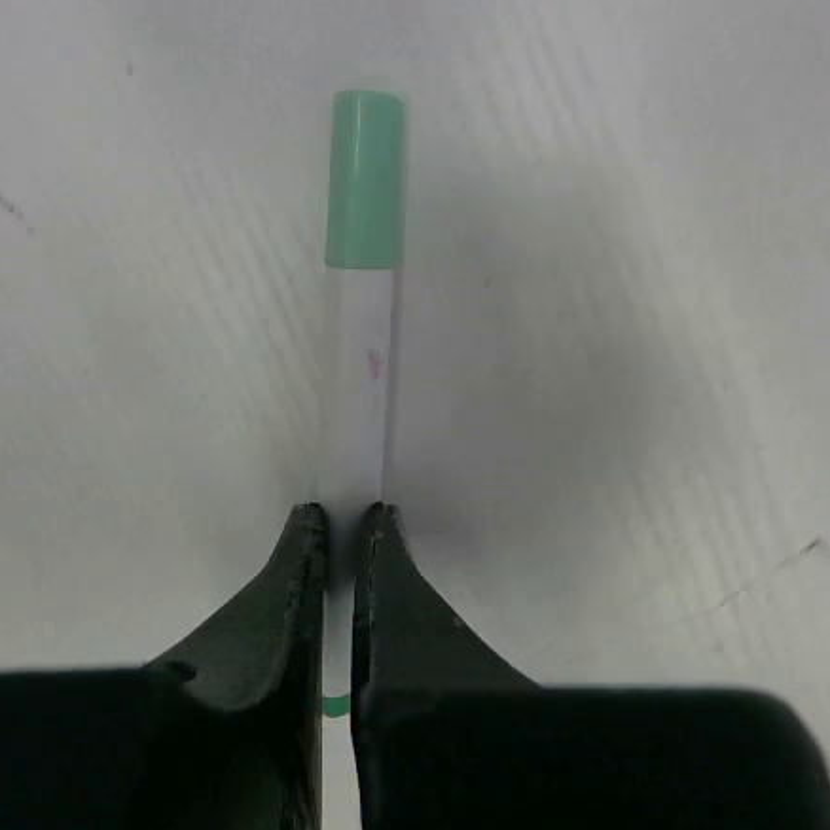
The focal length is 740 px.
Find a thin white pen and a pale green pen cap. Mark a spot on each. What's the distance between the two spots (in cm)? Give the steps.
Thin white pen: at (372, 376), depth ≈ 14.3 cm
Pale green pen cap: at (366, 180), depth ≈ 13.6 cm
Offset across the image ≈ 3.6 cm
Depth offset = 14.3 - 13.6 = 0.7 cm
Total distance = √(offset across the image² + depth offset²) = √(3.6² + 0.7²) = 3.7 cm
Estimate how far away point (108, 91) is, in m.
0.14
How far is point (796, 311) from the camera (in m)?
0.14
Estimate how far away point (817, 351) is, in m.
0.14
